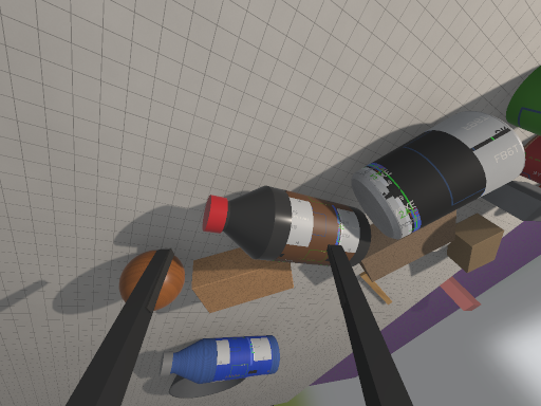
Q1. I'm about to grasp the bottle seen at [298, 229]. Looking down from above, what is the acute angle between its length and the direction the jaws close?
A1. about 24°

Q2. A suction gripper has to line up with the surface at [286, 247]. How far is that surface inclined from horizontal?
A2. about 6°

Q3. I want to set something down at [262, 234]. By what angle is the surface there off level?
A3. about 39°

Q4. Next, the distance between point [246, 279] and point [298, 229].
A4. about 0.099 m

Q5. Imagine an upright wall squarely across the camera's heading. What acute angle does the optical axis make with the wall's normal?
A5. about 51°

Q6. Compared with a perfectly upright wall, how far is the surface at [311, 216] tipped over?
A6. about 31°

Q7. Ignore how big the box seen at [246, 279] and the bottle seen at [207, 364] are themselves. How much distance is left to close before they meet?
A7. about 0.128 m

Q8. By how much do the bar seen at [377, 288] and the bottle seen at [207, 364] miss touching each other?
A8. about 0.194 m

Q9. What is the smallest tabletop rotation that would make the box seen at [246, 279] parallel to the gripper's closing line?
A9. about 8°

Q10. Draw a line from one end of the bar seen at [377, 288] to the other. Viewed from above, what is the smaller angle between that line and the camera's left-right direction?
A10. about 53°

